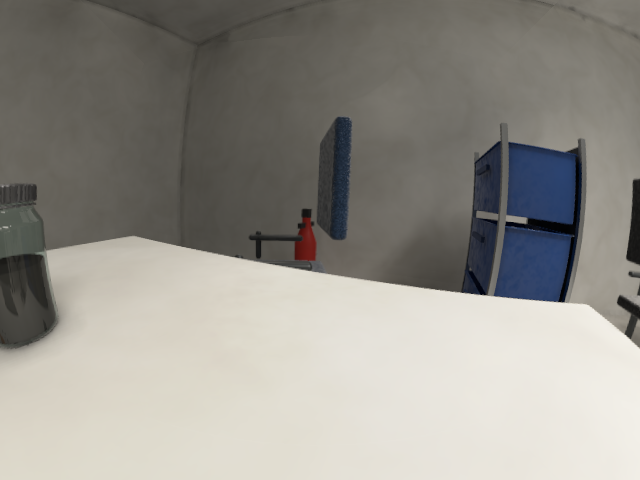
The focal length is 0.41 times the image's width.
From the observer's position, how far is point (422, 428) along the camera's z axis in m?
0.105

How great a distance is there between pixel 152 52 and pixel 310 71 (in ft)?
7.323

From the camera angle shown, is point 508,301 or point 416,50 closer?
point 508,301

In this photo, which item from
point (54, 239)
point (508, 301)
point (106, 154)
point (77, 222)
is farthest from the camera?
point (106, 154)

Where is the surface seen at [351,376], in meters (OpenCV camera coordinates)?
(0.021, 0.090, 0.154)

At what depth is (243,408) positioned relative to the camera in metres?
0.119

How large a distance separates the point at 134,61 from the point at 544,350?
3.950m

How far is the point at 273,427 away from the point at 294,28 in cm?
337.6

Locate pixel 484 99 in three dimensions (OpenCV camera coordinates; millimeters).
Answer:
(1444, -1233, 1736)

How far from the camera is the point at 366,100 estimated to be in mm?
2166

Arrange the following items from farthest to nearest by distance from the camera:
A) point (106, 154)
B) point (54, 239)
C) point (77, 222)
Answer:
point (106, 154) → point (77, 222) → point (54, 239)

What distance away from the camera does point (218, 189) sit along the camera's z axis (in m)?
2.999

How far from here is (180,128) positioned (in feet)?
10.176

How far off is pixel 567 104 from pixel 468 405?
9.366 feet

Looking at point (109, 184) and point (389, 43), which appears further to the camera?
point (109, 184)

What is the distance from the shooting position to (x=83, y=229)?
202.8cm

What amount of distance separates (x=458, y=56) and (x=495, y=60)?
1.201 feet

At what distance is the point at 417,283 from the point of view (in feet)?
7.296

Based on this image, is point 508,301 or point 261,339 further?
point 508,301

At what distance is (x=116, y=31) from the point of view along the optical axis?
171.0 centimetres

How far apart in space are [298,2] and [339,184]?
117.20 inches

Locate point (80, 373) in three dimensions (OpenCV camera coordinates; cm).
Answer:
(-16.1, 9.0, 10.5)

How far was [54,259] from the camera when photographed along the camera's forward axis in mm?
319
